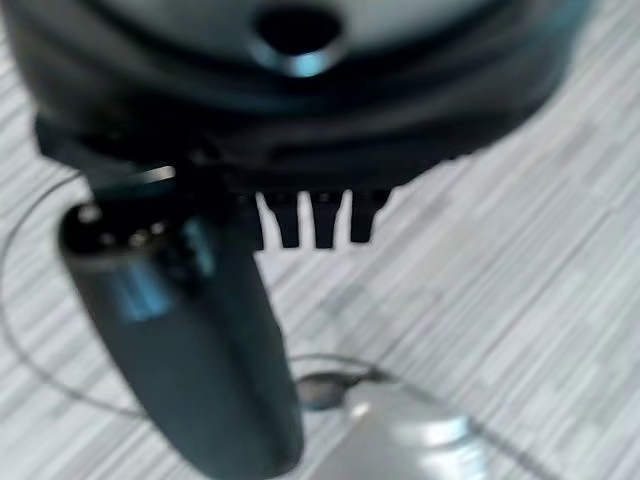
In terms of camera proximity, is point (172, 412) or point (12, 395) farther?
point (12, 395)

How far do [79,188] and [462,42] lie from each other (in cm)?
79.1

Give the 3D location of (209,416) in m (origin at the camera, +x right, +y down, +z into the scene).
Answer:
(-0.026, 0.040, 0.073)

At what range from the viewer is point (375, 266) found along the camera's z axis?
25.11 inches

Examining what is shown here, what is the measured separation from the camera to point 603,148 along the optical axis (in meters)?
0.749

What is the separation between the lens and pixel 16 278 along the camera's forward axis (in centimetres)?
59.2

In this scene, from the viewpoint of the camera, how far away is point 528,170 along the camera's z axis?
718 millimetres

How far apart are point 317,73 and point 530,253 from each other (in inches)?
31.54

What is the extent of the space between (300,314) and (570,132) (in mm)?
799

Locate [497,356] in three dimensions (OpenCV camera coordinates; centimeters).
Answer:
(37.2, 22.2, 63.1)

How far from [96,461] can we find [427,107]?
0.780 m

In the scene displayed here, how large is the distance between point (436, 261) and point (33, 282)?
0.821 meters

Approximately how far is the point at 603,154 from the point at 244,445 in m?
1.028

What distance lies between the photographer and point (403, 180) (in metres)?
0.073

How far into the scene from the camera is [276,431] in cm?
8.2

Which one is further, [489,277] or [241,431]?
[489,277]

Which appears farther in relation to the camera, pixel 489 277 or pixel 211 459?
pixel 489 277

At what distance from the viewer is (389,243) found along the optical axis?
2.137 ft

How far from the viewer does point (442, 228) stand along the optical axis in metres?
0.670

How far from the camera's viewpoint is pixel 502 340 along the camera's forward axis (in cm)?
63.9

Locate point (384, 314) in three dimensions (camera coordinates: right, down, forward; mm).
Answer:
(134, 132, 620)
